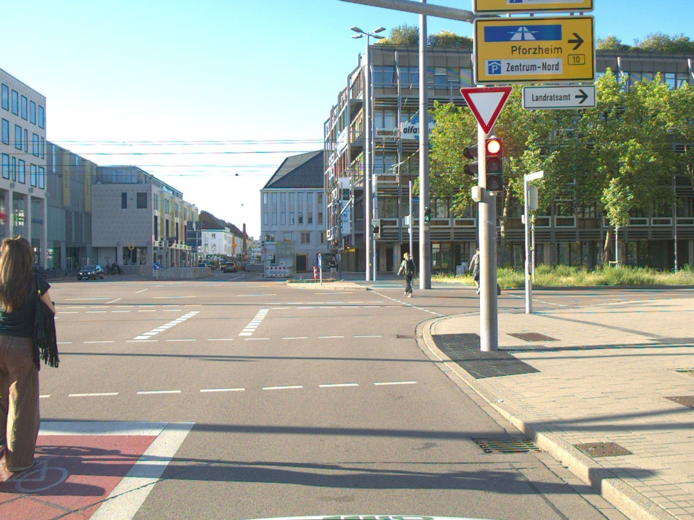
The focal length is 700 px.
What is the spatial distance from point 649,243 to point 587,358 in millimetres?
69902

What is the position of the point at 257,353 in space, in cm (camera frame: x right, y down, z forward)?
(-142, 142, 1114)

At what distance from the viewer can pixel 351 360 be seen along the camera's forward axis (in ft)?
33.7

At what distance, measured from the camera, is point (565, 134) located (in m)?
69.4

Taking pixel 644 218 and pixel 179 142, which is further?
pixel 644 218

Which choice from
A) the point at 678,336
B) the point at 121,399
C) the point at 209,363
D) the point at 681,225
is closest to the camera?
the point at 121,399

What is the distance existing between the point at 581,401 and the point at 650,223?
6798cm

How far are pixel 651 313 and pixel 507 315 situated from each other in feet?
11.3

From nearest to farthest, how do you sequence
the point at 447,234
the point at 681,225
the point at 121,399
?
the point at 121,399 < the point at 447,234 < the point at 681,225

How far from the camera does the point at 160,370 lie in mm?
9165

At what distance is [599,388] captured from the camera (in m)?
7.89

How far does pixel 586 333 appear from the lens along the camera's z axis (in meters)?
13.4

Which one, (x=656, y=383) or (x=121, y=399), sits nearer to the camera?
(x=121, y=399)

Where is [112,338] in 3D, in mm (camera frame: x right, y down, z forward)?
(-4294, 1364, 12806)

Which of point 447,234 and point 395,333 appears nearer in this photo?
point 395,333

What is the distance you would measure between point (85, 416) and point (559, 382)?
5.29 meters

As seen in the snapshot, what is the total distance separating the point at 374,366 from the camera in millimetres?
9801

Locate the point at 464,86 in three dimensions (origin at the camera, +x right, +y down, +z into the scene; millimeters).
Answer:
(1846, -2590, 10990)

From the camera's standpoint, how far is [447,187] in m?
58.7

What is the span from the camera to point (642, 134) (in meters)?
58.1

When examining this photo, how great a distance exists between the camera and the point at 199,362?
10036 mm

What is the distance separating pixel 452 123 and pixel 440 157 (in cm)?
279

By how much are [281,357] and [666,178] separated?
60401mm
